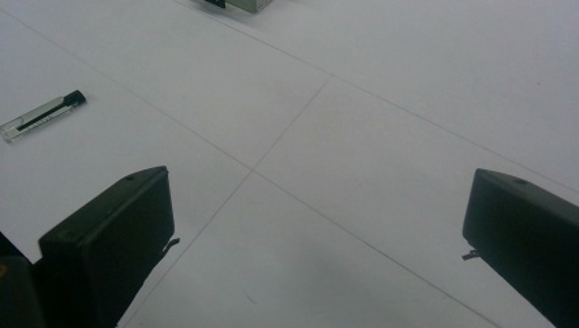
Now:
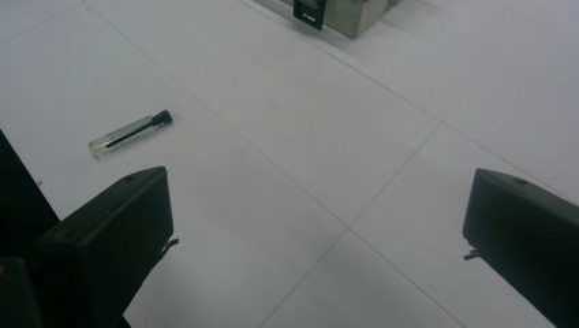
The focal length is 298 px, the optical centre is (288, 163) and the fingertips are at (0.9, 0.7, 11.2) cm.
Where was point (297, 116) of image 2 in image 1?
[205, 84]
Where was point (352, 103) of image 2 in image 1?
[255, 67]
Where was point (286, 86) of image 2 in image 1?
[194, 59]
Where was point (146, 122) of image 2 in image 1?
[58, 103]
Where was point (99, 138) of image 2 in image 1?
[8, 122]
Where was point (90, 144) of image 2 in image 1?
[1, 128]
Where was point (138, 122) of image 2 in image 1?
[50, 103]
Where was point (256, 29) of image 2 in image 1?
[164, 12]
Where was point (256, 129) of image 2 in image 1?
[167, 99]
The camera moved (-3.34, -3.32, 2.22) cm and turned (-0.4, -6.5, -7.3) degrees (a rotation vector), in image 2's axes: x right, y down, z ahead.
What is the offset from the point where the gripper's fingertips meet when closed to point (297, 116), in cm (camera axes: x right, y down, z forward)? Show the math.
In image 1: (205, 84)
Lens distortion: small
Corrected for the turn = (205, 84) rotated by (0.4, 6.5, 7.3) degrees = (251, 76)
Shift in x = 251 - 297 = -46 px
Pixels from centre = 251 - 288 = -37 px
Depth = (focal length * move right - pixels from centre * move ahead) / shift = (298 * (-3.34) - (-37) * 2.22) / (-46) = (-995.32 - (-82.14)) / (-46) = -913.18 / (-46) = 19.9 cm
Right of the camera = (x - centre x) * depth / focal length = (297 - 288) * 19.9 / 298 = 0.6 cm
Down from the camera = (y - centre y) * depth / focal length = (116 - 163) * 19.9 / 298 = -3.1 cm
From the fingertips = (right, down, depth) - fingertips = (0.6, -3.1, 19.9) - (0.9, 0.7, 11.2) = (-0.3, -3.8, 8.7) cm
If I closed now, would that point be between the fingertips? no
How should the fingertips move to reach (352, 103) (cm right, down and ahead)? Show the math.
In image 1: (255, 67)
Lens distortion: small
Corrected for the turn = (255, 67) rotated by (0.4, 6.5, 7.3) degrees = (301, 64)
Shift in x = 301 - 352 = -51 px
Pixels from centre = 301 - 288 = 13 px
Depth = (focal length * move right - pixels from centre * move ahead) / shift = (298 * (-3.34) - 13 * 2.22) / (-51) = (-995.32 - 28.86) / (-51) = -1024.18 / (-51) = 20.1 cm
Right of the camera = (x - centre x) * depth / focal length = (352 - 288) * 20.1 / 298 = 4.3 cm
Down from the camera = (y - centre y) * depth / focal length = (103 - 163) * 20.1 / 298 = -4.0 cm
From the fingertips = (right, down, depth) - fingertips = (4.3, -4.0, 20.1) - (0.9, 0.7, 11.2) = (3.4, -4.7, 8.9) cm
If I closed now, would that point be between the fingertips? no
